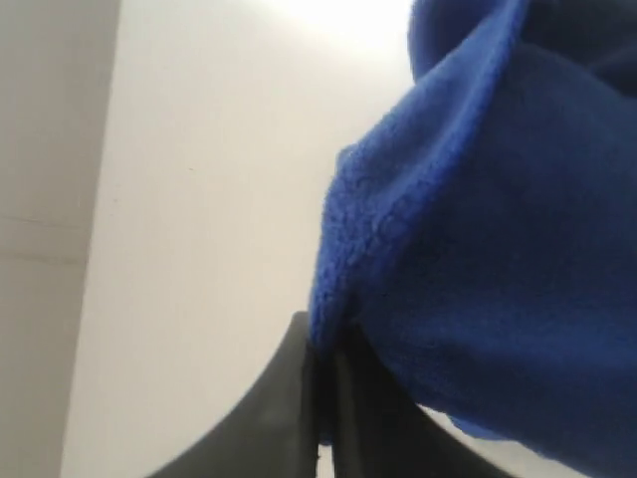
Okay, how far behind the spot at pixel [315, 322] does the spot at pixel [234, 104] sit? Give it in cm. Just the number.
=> 28.5
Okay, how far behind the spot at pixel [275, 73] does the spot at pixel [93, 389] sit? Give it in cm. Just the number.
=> 11.3
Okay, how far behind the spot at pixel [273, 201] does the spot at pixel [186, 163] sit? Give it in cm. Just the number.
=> 8.0
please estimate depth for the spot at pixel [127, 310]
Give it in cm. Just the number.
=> 45.2
